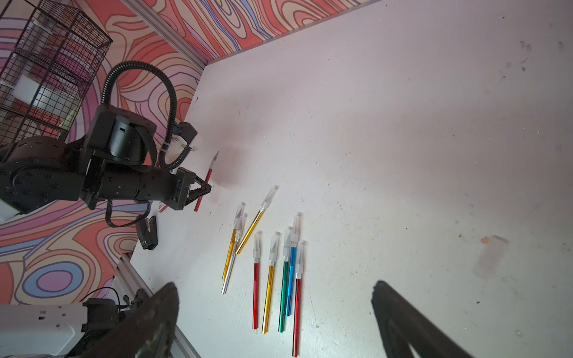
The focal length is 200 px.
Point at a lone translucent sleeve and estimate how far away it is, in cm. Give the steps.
Pixel: (491, 257)
Endpoints: (477, 276), (498, 236)
Apparent span = √((498 - 477)² + (276 - 236)²) = 45 px
Actual span ≈ 4.5 cm
Distance from the camera = focal length × actual span / apparent span = 200 × 4.5 / 45 = 20.0 cm
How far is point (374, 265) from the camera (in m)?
0.265
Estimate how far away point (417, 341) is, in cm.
6.9
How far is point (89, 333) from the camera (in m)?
0.382
